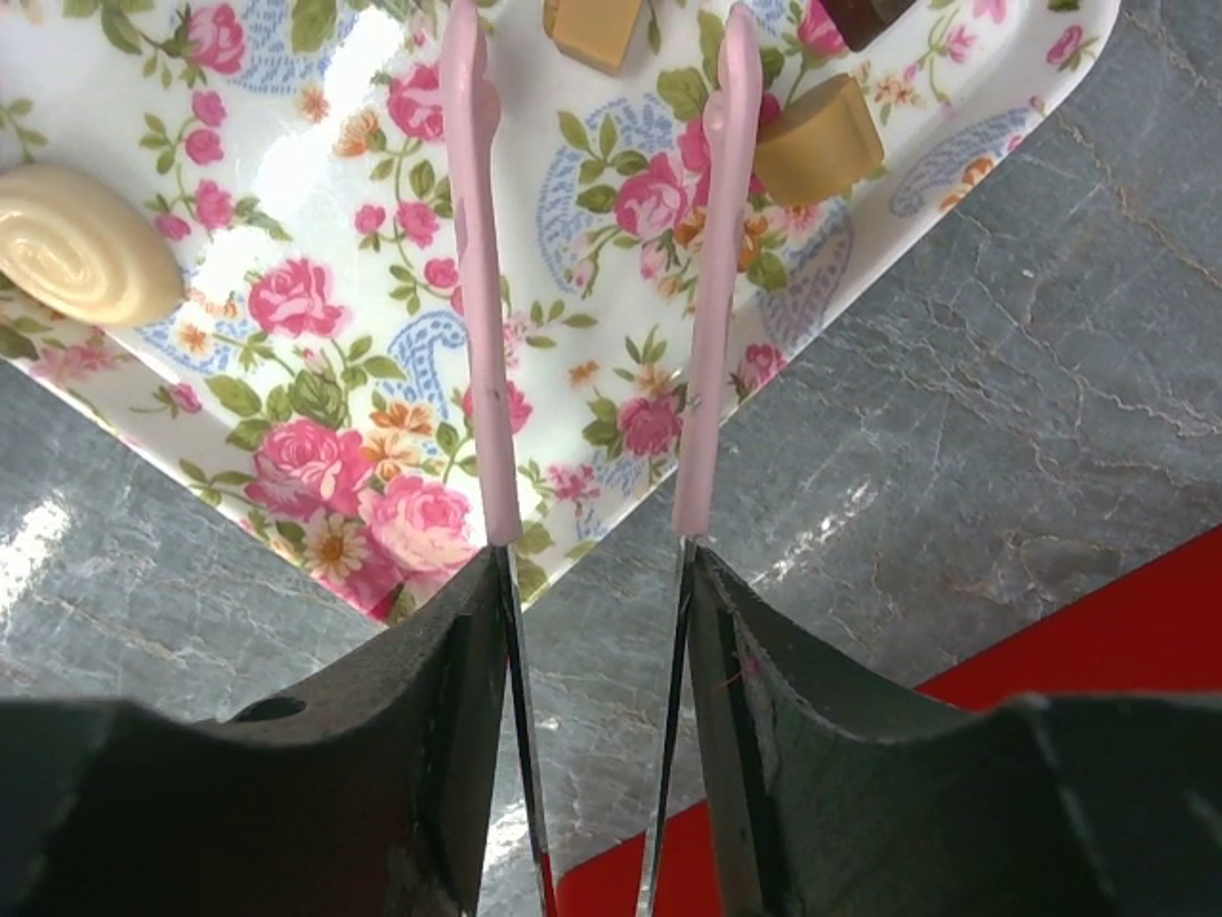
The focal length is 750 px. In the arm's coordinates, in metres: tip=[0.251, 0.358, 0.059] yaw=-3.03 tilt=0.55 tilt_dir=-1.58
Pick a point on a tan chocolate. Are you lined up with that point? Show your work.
Tan chocolate: pixel (821, 148)
Where the gripper would land: (589, 507)
Offset right in the image: about 0.045 m
Offset up in the image: about 0.077 m
Image right, in the arm's axes = (cos(yaw), sin(yaw)) = (cos(-3.03), sin(-3.03)) = (-0.994, -0.111)
Image up, in the arm's axes = (-sin(yaw), cos(yaw)) = (0.111, -0.994)
Move = offset right * image right + offset up * image up = 0.045 * (-0.994, -0.111) + 0.077 * (0.111, -0.994) = (-0.036, -0.082) m
New position = tip + move = (0.251, 0.358) + (-0.036, -0.082) = (0.215, 0.276) m
Length of the move = sqrt((-0.036)^2 + (-0.082)^2) = 0.090 m
Lined up (within 0.02 m)? 0.090 >= 0.02, so no
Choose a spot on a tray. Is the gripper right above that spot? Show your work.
Tray: pixel (273, 128)
Where the gripper would land: (589, 507)
Offset right in the image: about -0.063 m
Offset up in the image: about 0.084 m
Image right, in the arm's axes = (cos(yaw), sin(yaw)) = (cos(-3.03), sin(-3.03)) = (-0.994, -0.111)
Image up, in the arm's axes = (-sin(yaw), cos(yaw)) = (0.111, -0.994)
Move = offset right * image right + offset up * image up = -0.063 * (-0.994, -0.111) + 0.084 * (0.111, -0.994) = (0.072, -0.077) m
New position = tip + move = (0.251, 0.358) + (0.072, -0.077) = (0.323, 0.281) m
Length of the move = sqrt(0.072^2 + (-0.077)^2) = 0.105 m
Lined up (within 0.02 m)? 0.105 >= 0.02, so no
